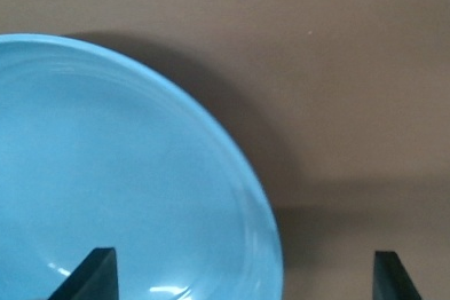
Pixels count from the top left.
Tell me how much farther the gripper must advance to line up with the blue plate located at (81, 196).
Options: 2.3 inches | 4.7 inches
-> 2.3 inches
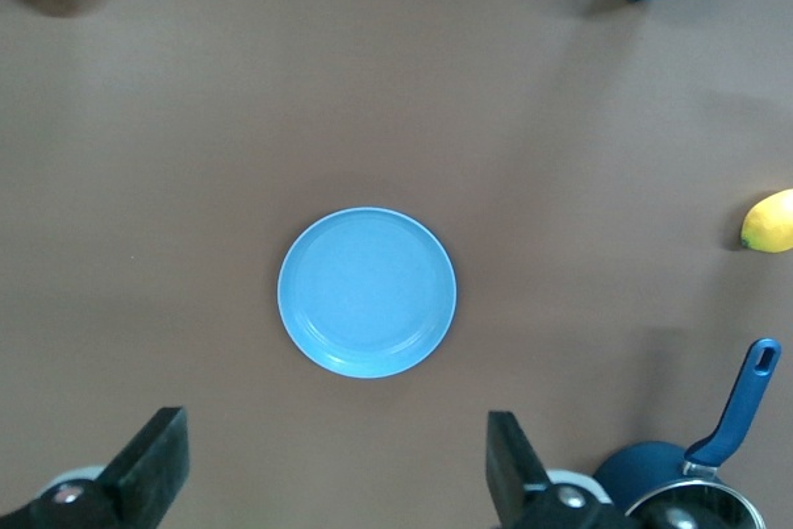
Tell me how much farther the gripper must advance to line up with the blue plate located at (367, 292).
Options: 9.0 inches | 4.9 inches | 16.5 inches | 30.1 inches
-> 16.5 inches
